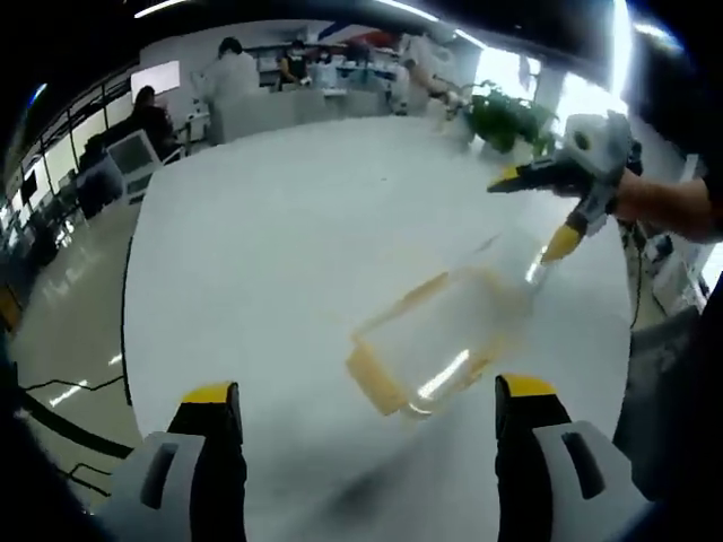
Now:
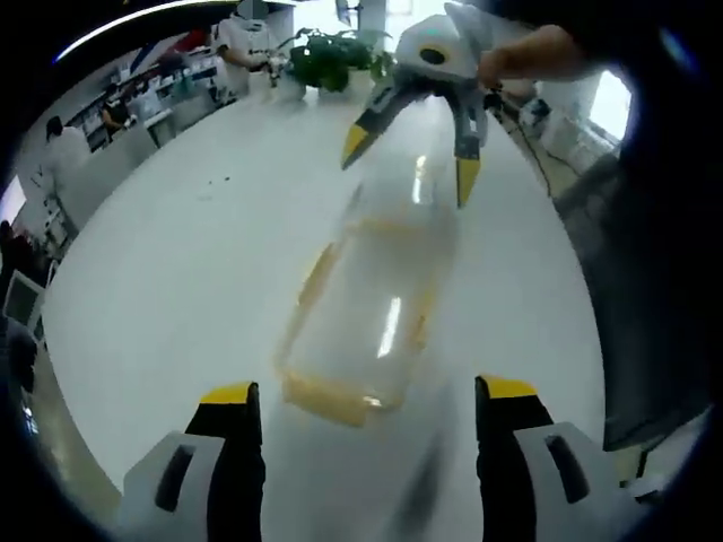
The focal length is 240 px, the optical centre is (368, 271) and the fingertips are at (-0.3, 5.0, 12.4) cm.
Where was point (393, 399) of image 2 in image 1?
[429, 409]
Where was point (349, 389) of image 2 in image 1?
[399, 381]
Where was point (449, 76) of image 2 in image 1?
[590, 165]
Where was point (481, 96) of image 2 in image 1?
[608, 194]
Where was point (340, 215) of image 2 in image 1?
[467, 254]
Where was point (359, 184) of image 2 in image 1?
[490, 240]
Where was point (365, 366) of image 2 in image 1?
[423, 372]
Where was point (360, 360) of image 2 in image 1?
[423, 366]
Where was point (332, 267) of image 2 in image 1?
[441, 289]
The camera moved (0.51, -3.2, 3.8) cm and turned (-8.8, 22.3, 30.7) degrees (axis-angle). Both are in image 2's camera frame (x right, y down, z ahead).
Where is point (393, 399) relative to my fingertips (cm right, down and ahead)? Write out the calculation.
In image 1: (429, 409)
Lens distortion: large, but it has little effect on this depth
Corrected for the turn = (429, 409) rotated by (8.8, -22.3, -30.7) degrees = (383, 337)
Disparity in y = 337 − 399 = -62 px
Pixels from centre = 337 − 271 = 66 px
Depth = (focal length × move down − pixels from centre × move ahead) ÷ disparity = (240 × (-3.2) − 66 × 3.8) ÷ (-62) = (-768 − 250.8) ÷ (-62) = -1018.8 ÷ (-62) = 16.4 cm
Right of the camera ≈ 1.9 cm
Down from the camera ≈ 9.7 cm
From the fingertips = (right, down, depth) − fingertips = (1.9, 9.7, 16.4) − (-0.3, 5.0, 12.4) = (2.2, 4.7, 4.0) cm
Would the fingertips close on that exact spot? no
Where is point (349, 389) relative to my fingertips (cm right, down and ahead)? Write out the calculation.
In image 1: (399, 381)
Lens distortion: too large to triangulate
Depth by eye ≈ 16.8 cm
Right of the camera ≈ -1.5 cm
Down from the camera ≈ 9.1 cm
From the fingertips = (right, down, depth) − fingertips = (-1.5, 9.1, 16.8) − (-0.3, 5.0, 12.4) = (-1.2, 4.1, 4.4) cm
Would the fingertips close on that exact spot? no
